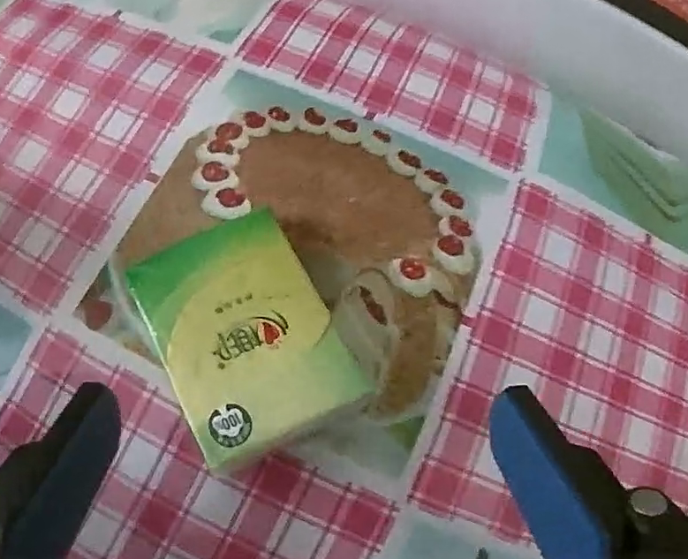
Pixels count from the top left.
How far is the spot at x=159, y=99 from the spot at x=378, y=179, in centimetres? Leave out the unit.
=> 8.7
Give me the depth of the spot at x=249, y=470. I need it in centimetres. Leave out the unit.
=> 14.5
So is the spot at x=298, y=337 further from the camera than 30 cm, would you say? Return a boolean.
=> False
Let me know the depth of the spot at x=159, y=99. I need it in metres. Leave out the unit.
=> 0.186
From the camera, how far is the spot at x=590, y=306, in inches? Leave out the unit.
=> 7.0
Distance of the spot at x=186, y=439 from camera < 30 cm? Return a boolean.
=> True
